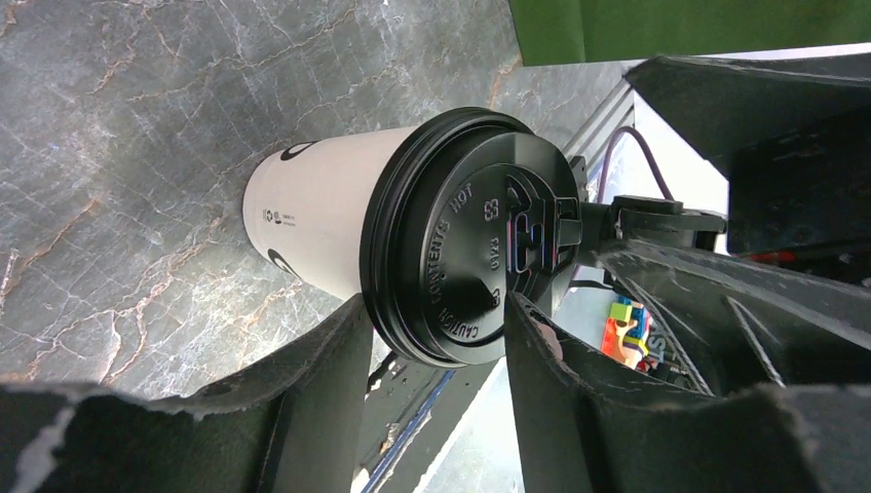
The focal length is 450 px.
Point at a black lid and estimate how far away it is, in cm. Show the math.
Location: (461, 245)
Opposite edges: (385, 339), (536, 137)
Apparent size = √((536 - 385)² + (339 - 137)²) = 252 px
True size ≈ 7.9 cm
Depth = focal length · true size / apparent size = 450 · 7.9 / 252 = 14.1 cm
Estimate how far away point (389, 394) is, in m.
0.31
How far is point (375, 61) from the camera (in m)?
0.25
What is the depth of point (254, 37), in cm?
19.3
